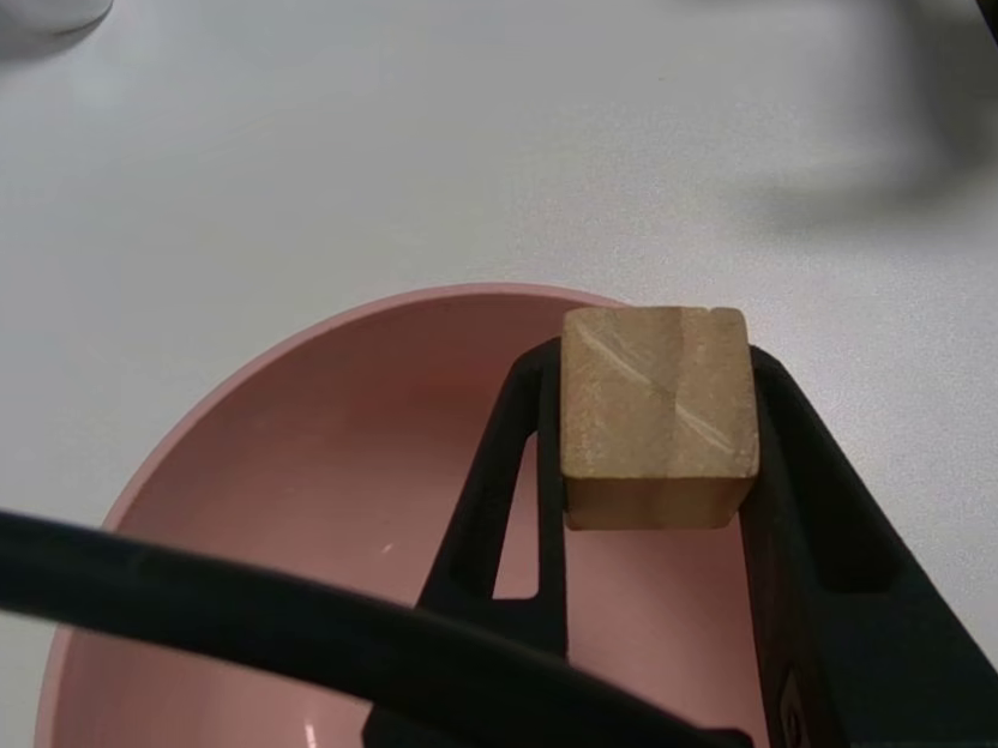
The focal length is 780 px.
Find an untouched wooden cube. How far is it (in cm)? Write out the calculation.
Pixel: (659, 408)
Edge pixels: (656, 307), (660, 529)
Apparent span = √((660 - 656)² + (529 - 307)²) = 222 px
Physical span ≈ 3.8 cm
Distance from the camera = focal length · physical span / apparent span = 780 · 3.8 / 222 = 13.4 cm
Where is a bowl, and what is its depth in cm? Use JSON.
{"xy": [301, 477], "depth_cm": 17.9}
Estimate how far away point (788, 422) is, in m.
0.12
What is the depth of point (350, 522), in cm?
19.3
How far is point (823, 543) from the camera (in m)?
0.10
